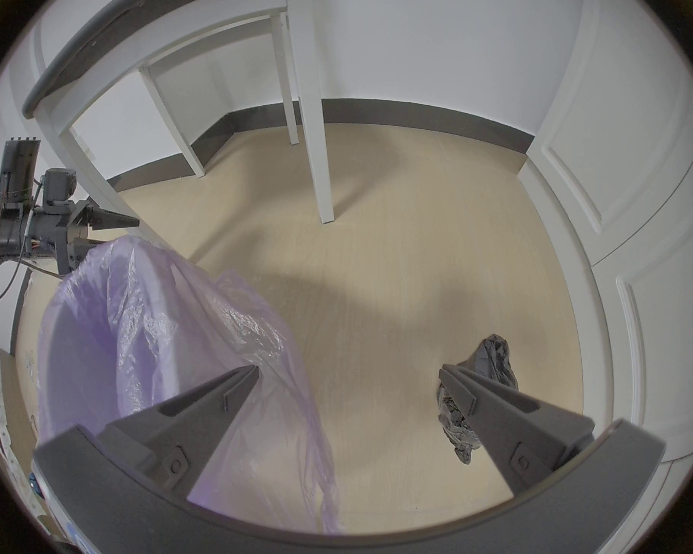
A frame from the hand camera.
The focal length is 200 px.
Prompt: In terms of distance from the camera, does point [176, 241] exceed point [355, 107]? Reply YES or NO.
Response: NO

Prompt: Report the depth value at point [248, 223]. Measure in centimetres.
Response: Roughly 40.5 centimetres

Prompt: I want to know how far point [270, 109] is from the camera. Measure in centimetres.
Response: Roughly 55.4 centimetres

Prompt: Distance of point [350, 102] from the lens? Measure in centimetres.
Response: Roughly 53.1 centimetres

Prompt: depth from camera for point [273, 286]
Measure in centimetres.
Response: Roughly 33.7 centimetres

Prompt: the depth at point [401, 220]? Measure in centimetres.
Response: Roughly 39.2 centimetres

